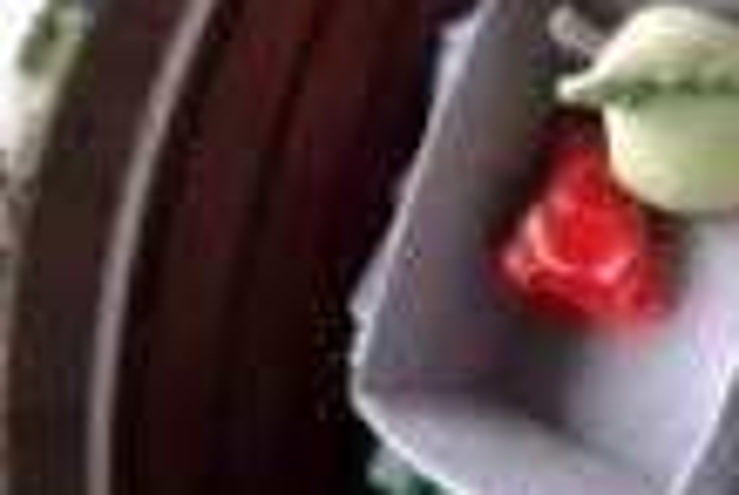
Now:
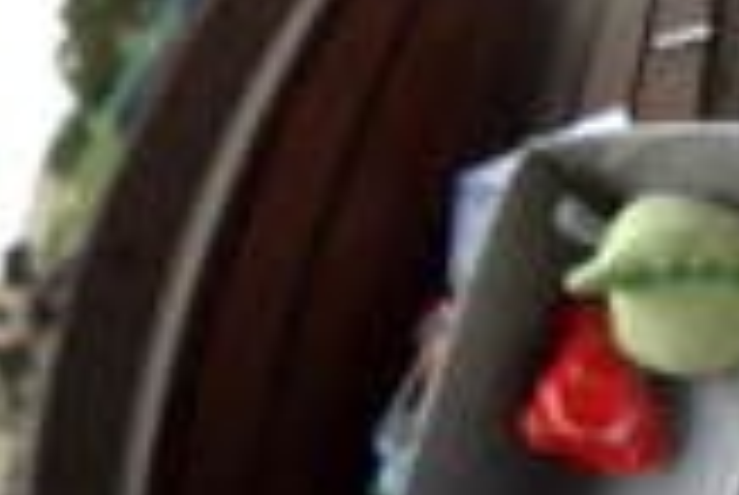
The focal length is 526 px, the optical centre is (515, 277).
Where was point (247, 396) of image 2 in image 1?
[220, 262]
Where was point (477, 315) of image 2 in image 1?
[457, 137]
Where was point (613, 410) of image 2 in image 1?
[607, 246]
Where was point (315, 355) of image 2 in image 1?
[291, 218]
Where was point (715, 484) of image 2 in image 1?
[718, 332]
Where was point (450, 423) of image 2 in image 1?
[425, 258]
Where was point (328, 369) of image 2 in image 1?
[305, 232]
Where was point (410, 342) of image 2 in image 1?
[386, 206]
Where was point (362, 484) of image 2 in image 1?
[337, 356]
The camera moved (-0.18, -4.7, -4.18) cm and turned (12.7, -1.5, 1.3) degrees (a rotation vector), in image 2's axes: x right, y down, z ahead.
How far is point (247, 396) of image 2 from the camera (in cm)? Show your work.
In image 1: (220, 262)
Lens distortion: too large to triangulate
Depth: about 92.1 cm
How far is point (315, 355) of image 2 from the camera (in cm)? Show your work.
In image 1: (291, 218)
Lens distortion: too large to triangulate
Depth: about 102.2 cm
